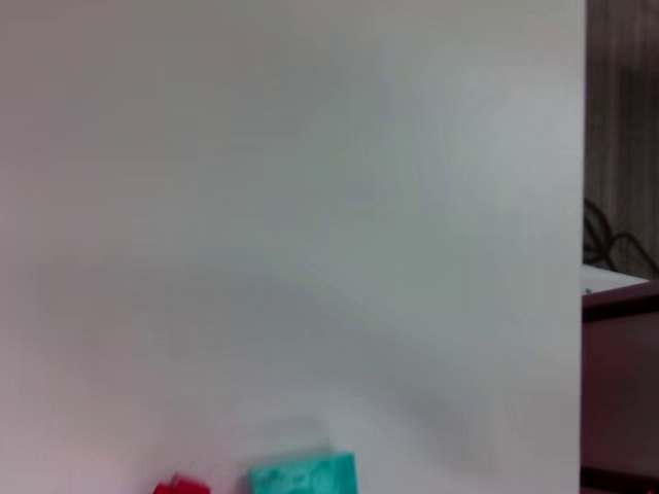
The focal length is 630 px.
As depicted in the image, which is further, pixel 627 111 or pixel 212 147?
pixel 627 111

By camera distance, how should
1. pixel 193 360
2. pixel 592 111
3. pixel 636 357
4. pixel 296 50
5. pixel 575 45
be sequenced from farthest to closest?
pixel 592 111, pixel 636 357, pixel 575 45, pixel 296 50, pixel 193 360

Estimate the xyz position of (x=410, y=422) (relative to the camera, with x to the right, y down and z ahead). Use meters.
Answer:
(0.029, 0.058, 0.212)

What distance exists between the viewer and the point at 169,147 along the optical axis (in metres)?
0.205

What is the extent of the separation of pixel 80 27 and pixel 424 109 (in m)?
0.122

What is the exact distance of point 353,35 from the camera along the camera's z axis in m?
0.234

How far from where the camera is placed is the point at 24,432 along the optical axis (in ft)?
0.580

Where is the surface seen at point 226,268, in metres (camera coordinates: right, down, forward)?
(-0.031, 0.006, 0.203)

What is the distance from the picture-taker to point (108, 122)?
0.658 ft

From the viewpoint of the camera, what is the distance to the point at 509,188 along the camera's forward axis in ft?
0.795

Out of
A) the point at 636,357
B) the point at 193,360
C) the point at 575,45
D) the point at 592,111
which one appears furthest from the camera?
the point at 592,111

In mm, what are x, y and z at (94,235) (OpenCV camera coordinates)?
(-70, -5, 192)

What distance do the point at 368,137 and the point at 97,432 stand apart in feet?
0.434

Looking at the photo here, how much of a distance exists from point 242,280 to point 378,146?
7.1 cm

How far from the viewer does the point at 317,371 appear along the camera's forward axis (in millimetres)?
206

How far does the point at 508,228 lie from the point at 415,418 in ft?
0.263

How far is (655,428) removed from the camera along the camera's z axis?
1.638 ft

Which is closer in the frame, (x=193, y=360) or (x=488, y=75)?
(x=193, y=360)

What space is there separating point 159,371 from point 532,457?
0.133 meters

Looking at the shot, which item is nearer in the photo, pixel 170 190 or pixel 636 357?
pixel 170 190

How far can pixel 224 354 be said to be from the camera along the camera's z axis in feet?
0.648

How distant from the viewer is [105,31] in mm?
206

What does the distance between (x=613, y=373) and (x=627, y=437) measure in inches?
2.15
